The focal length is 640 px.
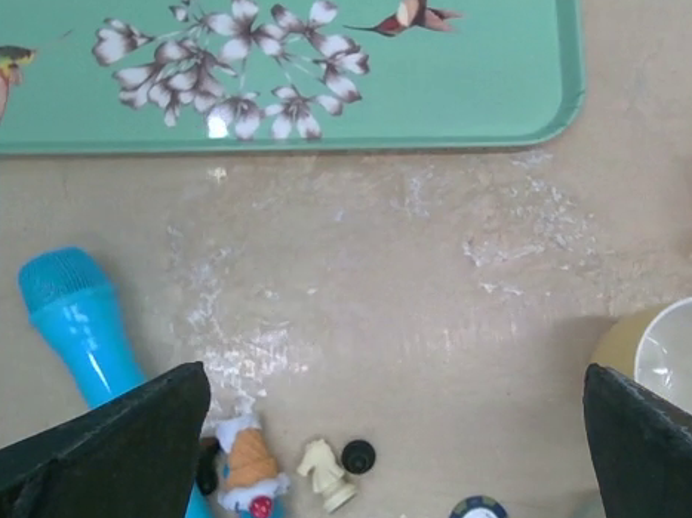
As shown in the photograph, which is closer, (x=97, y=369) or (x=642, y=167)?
(x=97, y=369)

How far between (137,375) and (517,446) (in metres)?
0.237

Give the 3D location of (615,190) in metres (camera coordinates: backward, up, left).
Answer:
(-0.419, 0.048, -0.186)

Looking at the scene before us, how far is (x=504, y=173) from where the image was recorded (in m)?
0.424

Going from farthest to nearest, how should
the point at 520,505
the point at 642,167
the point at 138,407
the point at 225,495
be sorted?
the point at 642,167
the point at 520,505
the point at 225,495
the point at 138,407

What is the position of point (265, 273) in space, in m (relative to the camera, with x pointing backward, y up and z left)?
(-0.419, -0.009, 0.050)

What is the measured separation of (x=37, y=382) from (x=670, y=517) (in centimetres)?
40.1

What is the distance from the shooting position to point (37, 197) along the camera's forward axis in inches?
16.94

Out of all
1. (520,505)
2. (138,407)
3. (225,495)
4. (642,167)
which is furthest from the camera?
(642,167)

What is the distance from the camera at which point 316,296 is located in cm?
41.5

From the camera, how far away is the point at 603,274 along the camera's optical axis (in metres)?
0.411

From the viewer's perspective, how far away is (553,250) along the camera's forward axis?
415 millimetres

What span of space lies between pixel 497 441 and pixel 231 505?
0.165 meters

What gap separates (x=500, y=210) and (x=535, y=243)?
3.2cm

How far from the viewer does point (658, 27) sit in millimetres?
436

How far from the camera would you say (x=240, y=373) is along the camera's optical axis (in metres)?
0.410

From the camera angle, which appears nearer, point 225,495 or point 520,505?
point 225,495

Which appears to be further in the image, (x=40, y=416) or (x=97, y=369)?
(x=40, y=416)

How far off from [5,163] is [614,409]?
1.388ft

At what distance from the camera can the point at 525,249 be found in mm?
415

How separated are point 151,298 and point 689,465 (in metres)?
0.375

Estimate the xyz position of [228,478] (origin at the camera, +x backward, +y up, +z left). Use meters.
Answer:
(-0.370, -0.125, 0.065)

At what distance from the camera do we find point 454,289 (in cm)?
41.3
